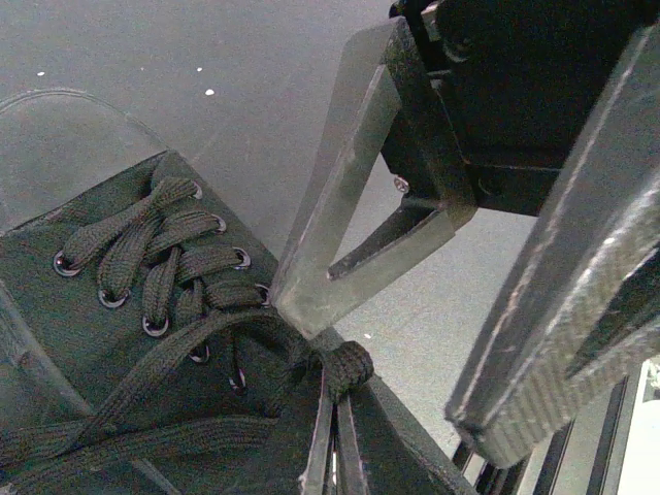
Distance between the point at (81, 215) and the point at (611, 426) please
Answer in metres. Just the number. 0.304
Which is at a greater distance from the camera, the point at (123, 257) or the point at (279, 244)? point at (279, 244)
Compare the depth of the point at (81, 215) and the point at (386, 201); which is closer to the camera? point at (81, 215)
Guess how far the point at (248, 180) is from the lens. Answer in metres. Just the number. 0.215
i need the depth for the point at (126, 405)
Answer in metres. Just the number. 0.112
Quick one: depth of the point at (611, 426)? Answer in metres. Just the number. 0.247
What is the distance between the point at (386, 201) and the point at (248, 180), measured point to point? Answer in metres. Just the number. 0.088
